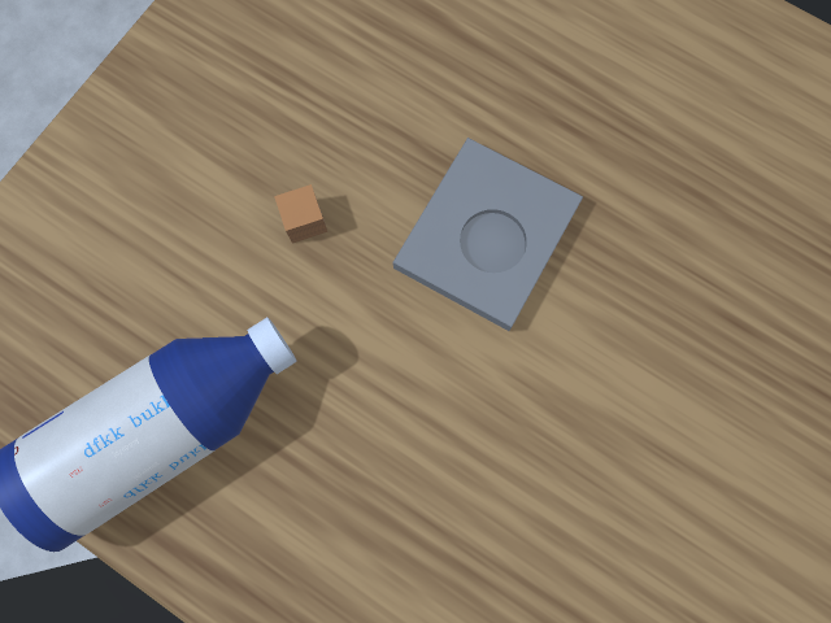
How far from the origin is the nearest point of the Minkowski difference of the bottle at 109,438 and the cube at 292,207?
56 mm.
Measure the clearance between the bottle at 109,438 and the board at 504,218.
79 mm.
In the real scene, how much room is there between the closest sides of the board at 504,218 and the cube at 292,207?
48 mm.
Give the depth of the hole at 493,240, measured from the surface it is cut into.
6 mm.
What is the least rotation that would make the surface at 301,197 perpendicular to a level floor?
90 deg.
